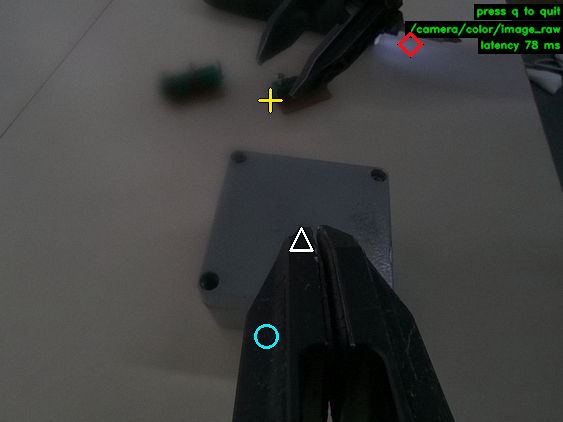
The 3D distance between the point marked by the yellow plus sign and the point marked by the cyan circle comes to 227 millimetres.
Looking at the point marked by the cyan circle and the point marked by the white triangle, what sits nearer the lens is the point marked by the cyan circle.
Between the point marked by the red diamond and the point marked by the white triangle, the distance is 303 millimetres.
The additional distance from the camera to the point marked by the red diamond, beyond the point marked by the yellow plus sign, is 52 millimetres.
